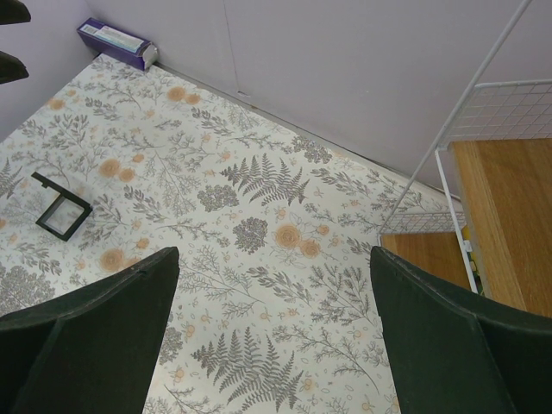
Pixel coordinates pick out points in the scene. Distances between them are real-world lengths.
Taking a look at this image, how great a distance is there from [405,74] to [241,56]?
0.27 m

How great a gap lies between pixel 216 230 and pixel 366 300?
0.841 feet

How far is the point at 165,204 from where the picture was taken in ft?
1.90

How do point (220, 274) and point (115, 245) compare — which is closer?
point (220, 274)

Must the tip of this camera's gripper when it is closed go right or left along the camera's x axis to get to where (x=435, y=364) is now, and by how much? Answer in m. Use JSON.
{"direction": "right", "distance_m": 0.043}

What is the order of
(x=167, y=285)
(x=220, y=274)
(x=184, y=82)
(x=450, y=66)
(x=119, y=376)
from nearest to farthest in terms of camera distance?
1. (x=119, y=376)
2. (x=167, y=285)
3. (x=450, y=66)
4. (x=220, y=274)
5. (x=184, y=82)

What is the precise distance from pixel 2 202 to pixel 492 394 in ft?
2.50

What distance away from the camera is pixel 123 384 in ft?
0.32

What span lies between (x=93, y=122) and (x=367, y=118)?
527mm

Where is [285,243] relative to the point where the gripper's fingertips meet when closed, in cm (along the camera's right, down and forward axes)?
(1.7, 3.2, 38.3)

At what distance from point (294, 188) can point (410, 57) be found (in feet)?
0.87

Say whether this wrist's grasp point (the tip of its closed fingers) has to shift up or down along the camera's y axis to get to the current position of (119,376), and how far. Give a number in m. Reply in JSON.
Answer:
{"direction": "down", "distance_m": 0.027}

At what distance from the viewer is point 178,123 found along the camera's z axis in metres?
0.65

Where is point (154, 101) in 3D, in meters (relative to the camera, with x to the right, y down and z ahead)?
(-0.243, -0.220, 0.677)

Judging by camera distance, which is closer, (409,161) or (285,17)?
(285,17)

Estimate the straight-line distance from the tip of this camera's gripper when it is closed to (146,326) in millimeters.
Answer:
59

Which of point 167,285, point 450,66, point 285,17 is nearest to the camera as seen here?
point 167,285

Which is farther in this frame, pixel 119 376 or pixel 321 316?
pixel 321 316

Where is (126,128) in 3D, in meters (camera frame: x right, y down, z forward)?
(-0.290, -0.158, 0.653)

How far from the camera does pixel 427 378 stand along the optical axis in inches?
3.62

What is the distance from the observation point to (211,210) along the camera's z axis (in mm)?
566

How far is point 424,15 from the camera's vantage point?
333mm

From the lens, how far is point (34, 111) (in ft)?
2.38

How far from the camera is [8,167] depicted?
0.64 m

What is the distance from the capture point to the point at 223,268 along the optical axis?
0.52 metres

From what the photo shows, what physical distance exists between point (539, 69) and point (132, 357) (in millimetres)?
406

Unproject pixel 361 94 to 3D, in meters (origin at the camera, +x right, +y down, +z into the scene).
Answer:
(0.117, -0.159, 0.462)
